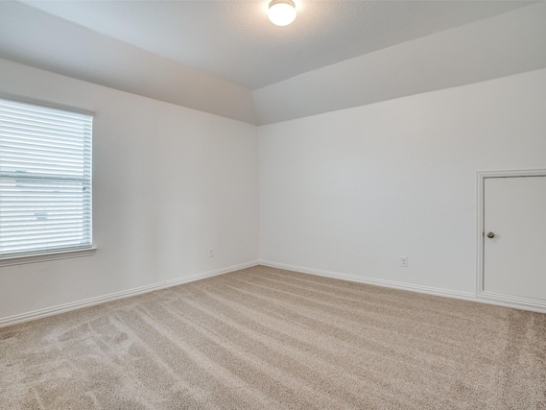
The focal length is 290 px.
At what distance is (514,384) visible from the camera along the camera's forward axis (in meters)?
1.87

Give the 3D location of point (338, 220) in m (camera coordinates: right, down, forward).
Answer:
(1.03, 0.24, 4.47)

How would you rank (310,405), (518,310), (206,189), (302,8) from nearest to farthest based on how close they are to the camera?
(310,405)
(302,8)
(518,310)
(206,189)

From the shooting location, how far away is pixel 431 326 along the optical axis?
273 centimetres

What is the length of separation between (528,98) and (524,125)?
0.29m

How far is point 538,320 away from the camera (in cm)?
282

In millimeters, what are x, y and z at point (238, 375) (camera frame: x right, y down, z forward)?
(-241, 1197, 2004)

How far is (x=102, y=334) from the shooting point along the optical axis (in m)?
2.66

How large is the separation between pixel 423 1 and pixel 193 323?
3605mm

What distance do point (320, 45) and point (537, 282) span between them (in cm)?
351

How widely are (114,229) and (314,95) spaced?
10.8 feet

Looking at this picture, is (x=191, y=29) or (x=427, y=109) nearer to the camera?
(x=191, y=29)

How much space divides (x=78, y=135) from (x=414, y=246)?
14.3 ft

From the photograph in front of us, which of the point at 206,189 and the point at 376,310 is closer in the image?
the point at 376,310

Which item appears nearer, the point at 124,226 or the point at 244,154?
the point at 124,226

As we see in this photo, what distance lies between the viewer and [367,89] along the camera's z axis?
12.6 ft

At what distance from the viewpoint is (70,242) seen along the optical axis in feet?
10.7

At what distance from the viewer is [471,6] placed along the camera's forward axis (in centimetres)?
244

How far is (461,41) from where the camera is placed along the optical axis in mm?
2889

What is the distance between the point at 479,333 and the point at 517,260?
1176 millimetres

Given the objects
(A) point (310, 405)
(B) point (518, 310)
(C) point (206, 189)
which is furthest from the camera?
(C) point (206, 189)

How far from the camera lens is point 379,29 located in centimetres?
279

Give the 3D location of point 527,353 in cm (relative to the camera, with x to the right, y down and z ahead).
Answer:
(202, 118, 223)
